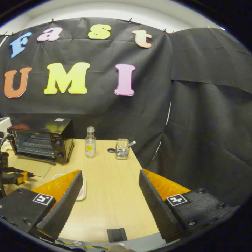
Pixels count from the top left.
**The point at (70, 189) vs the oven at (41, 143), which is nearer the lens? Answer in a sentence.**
Between the point at (70, 189) and the oven at (41, 143), the one that comes first in depth is the point at (70, 189).

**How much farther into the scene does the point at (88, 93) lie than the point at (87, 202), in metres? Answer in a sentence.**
The difference in camera distance, the point at (88, 93) minus the point at (87, 202), is 0.468m.

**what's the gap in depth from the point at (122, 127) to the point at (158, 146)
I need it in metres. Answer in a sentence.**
The point at (158, 146) sits deeper in the scene than the point at (122, 127), by 0.138m.

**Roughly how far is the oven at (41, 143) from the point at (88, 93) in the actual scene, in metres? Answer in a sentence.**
The 3D distance between the oven at (41, 143) and the point at (88, 93) comes to 0.509m.

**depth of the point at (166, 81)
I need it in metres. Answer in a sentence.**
The range from the camera to the point at (166, 81) is 0.869m.

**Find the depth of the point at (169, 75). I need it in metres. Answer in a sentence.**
The estimated depth of the point at (169, 75) from the camera is 0.862m.

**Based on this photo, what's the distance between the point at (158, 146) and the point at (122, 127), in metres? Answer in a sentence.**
The point at (158, 146) and the point at (122, 127) are 0.417m apart.

